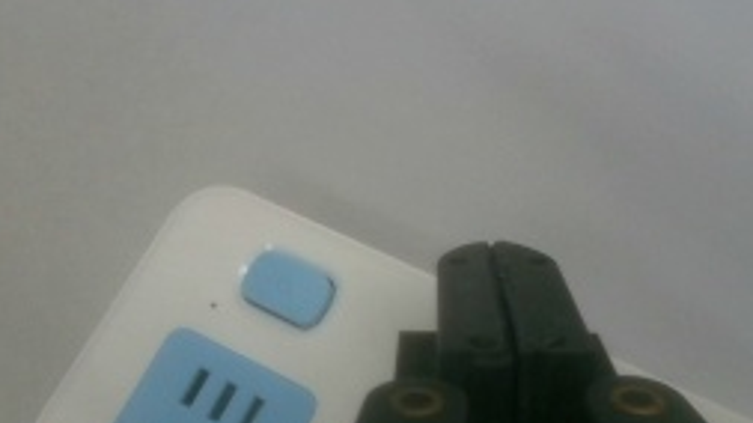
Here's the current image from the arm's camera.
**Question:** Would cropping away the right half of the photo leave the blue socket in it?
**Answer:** Yes.

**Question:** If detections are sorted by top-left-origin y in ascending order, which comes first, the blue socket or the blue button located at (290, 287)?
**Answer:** The blue button.

